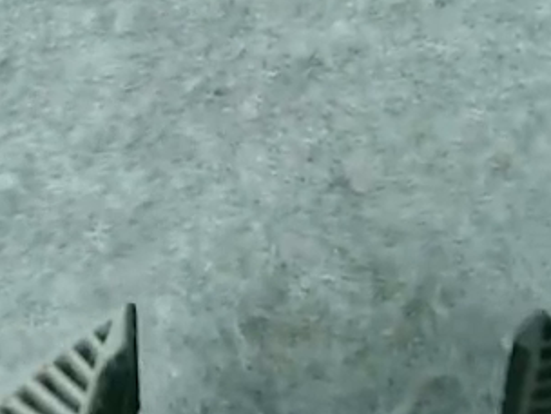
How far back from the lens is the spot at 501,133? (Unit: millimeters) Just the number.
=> 196
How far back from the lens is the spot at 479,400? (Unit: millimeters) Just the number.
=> 177
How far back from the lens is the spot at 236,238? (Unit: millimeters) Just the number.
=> 180
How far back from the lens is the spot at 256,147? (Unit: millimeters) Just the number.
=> 187
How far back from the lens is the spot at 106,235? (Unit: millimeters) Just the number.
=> 176
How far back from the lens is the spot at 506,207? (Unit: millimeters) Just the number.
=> 191
